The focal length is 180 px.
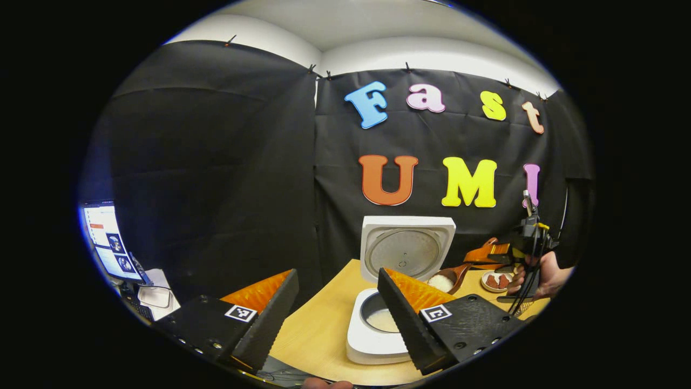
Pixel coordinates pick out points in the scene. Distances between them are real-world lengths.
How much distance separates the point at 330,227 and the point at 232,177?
0.614 metres

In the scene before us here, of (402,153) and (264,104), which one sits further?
(402,153)

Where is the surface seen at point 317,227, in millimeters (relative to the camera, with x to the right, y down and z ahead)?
(-162, 206, 1003)

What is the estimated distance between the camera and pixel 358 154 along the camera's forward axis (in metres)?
0.918

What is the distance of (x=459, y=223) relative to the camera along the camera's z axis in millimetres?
764

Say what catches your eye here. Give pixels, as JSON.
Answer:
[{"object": "wooden spoon", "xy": [451, 274]}, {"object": "monitor", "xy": [108, 243]}, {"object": "small plate", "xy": [496, 275]}, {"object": "rice cooker", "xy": [373, 337]}]

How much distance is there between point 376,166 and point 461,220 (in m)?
0.572

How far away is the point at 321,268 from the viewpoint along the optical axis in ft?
3.340

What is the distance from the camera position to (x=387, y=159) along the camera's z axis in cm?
87.7

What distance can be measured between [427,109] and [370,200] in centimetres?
67.9

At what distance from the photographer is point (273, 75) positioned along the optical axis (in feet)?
2.068

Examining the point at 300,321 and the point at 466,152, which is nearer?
the point at 300,321

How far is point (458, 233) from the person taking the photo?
2.506ft

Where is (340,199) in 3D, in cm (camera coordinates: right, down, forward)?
(-2.2, 1.8, 95.6)

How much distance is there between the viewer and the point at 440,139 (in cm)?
77.2

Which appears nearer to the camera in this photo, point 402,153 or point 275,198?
point 275,198

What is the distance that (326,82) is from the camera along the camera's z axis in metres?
0.929

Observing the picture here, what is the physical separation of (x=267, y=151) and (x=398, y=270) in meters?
0.741
